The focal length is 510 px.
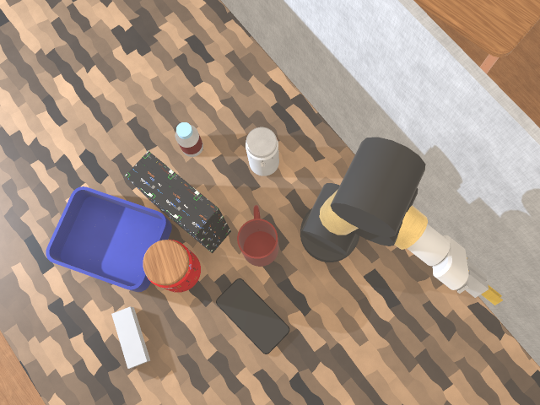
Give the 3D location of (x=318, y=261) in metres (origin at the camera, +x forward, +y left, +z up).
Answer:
(1.016, -0.096, -0.118)

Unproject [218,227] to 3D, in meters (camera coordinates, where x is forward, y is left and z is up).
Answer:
(0.932, 0.092, -0.045)

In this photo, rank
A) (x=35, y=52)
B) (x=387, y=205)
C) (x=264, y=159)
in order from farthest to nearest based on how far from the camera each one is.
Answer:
(x=35, y=52) > (x=264, y=159) > (x=387, y=205)

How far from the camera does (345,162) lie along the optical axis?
1066mm

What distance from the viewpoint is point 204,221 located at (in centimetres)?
84.2

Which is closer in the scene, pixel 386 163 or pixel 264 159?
pixel 386 163

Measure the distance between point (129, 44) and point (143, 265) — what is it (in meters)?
0.537

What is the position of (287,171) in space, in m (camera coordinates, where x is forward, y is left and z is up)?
(1.065, -0.036, 0.064)

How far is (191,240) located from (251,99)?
328 mm

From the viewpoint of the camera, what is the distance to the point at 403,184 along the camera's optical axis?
2.010ft

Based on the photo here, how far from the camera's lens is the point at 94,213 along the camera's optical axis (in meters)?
1.053

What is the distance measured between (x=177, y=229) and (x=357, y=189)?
0.524m

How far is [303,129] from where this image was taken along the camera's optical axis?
1087 millimetres

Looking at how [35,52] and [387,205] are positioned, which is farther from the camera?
[35,52]

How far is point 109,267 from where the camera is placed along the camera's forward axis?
102.4cm

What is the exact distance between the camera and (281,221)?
1.039m

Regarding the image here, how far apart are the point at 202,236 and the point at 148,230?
0.669 ft

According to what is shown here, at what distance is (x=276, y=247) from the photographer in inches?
36.79

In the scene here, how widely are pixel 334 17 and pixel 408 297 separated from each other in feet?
1.955

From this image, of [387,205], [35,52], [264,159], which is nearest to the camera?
[387,205]

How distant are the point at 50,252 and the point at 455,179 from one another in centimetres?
83.3

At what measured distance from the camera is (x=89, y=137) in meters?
1.099
